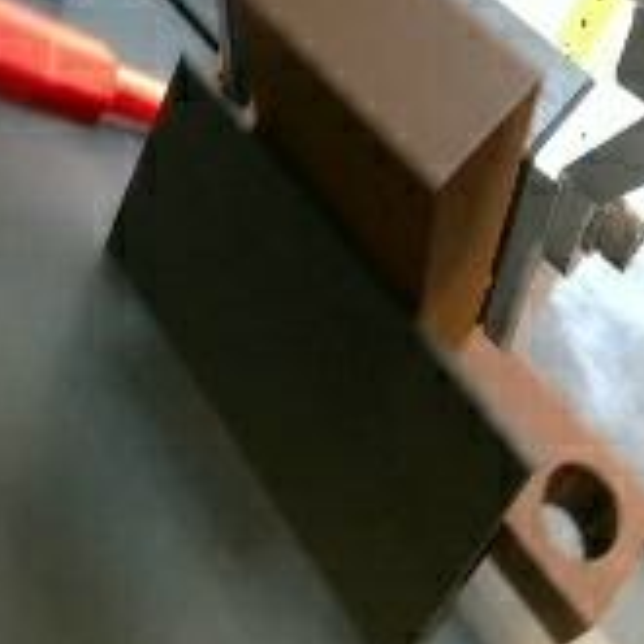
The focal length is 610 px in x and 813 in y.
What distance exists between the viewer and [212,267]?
15.8 cm

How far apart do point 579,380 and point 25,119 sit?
29.4 centimetres

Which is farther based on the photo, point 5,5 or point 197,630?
point 5,5

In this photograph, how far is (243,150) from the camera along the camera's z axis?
0.499ft

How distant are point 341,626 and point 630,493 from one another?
0.079m

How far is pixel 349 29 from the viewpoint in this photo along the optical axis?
0.121 meters

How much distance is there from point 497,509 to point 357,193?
56mm

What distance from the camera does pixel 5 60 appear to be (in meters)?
0.192

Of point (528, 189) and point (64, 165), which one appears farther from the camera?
point (64, 165)

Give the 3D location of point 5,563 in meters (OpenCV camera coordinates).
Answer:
(-0.050, 0.029, 0.098)

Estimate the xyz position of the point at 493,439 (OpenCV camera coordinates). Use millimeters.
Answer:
(34, 17, 122)

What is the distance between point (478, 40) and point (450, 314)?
0.162ft

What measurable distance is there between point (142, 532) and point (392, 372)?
0.184 feet

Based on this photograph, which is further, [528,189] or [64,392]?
[64,392]

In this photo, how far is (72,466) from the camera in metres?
0.119

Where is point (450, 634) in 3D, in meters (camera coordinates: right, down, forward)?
(0.033, 0.061, 0.159)

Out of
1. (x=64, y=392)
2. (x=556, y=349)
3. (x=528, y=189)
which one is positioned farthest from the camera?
(x=556, y=349)

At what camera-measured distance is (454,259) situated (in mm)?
130

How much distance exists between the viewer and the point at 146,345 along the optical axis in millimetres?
160

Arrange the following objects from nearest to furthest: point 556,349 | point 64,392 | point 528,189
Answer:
point 528,189 < point 64,392 < point 556,349

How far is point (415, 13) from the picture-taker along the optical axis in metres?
0.122

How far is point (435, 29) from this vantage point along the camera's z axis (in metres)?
0.120

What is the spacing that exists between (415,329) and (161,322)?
0.244ft
